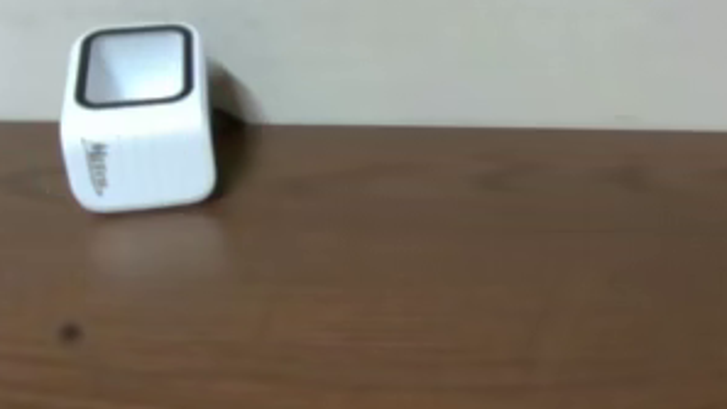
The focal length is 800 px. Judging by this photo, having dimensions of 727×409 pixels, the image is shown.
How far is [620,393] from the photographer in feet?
1.111

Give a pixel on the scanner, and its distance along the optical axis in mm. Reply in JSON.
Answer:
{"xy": [138, 113], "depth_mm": 491}

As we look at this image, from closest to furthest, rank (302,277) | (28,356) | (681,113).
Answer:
(28,356)
(302,277)
(681,113)

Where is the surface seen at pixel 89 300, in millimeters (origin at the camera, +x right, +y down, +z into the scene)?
(-142, 51, 434)

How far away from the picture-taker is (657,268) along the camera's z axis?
0.420 meters

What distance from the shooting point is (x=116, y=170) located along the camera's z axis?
1.615 ft

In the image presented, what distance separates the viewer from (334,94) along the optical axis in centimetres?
60.2

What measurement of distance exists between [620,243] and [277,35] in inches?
11.44

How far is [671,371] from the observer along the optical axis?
0.348m

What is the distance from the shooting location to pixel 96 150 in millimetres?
486

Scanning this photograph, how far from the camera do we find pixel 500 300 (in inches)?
15.99

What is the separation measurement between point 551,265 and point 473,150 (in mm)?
155

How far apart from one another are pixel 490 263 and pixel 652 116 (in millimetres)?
214

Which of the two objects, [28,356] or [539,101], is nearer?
[28,356]

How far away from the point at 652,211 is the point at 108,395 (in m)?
0.321

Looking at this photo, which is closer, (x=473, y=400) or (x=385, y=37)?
(x=473, y=400)

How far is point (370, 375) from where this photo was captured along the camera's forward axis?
1.194 ft

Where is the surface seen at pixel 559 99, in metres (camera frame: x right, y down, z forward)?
(0.144, -0.077, 0.571)
